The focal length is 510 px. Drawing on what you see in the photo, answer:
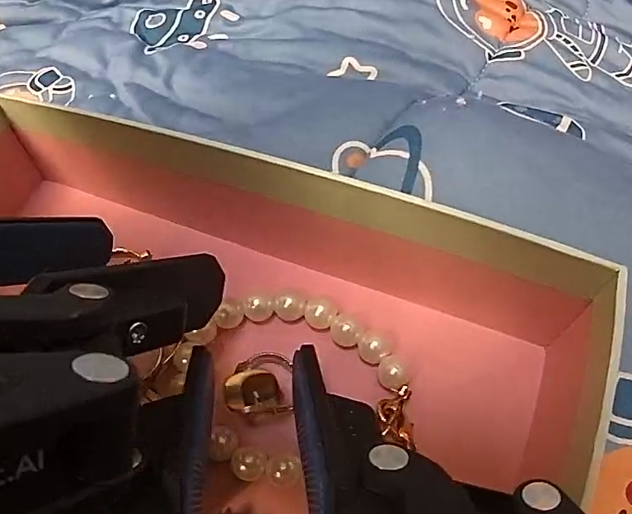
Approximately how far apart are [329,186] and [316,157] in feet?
0.192

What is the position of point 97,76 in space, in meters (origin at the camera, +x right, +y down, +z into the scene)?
(-0.106, -0.089, 0.221)

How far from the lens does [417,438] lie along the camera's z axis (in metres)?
0.131

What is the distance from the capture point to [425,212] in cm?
11.4

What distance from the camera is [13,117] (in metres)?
0.148

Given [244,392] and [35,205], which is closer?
[244,392]

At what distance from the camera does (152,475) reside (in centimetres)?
7.4

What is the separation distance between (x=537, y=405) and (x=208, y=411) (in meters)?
0.094

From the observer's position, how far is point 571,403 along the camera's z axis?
0.349 ft

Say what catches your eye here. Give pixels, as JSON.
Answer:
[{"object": "small gold ring", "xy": [251, 389]}]

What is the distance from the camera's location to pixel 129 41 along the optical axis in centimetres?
23.6

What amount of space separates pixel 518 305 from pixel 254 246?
0.082 metres

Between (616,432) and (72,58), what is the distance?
0.287 m

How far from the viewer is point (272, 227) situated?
14.6cm

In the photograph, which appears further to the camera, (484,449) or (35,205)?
(35,205)

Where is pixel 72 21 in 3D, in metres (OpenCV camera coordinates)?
(-0.142, -0.140, 0.252)

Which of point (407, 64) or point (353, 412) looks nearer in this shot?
point (353, 412)

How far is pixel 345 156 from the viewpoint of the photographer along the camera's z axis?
0.570ft
